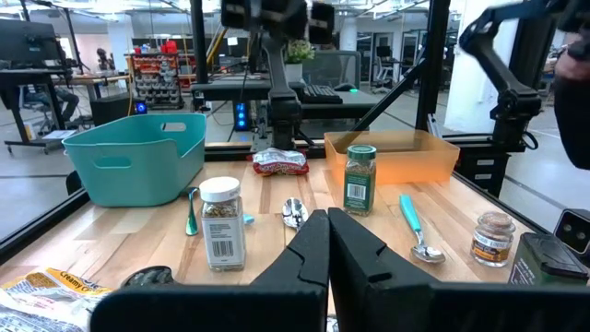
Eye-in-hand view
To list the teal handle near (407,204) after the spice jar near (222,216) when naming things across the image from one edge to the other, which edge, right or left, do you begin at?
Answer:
left
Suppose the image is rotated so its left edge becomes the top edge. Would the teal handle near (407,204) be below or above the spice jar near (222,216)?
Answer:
below
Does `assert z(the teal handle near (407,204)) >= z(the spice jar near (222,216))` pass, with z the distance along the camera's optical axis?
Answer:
yes
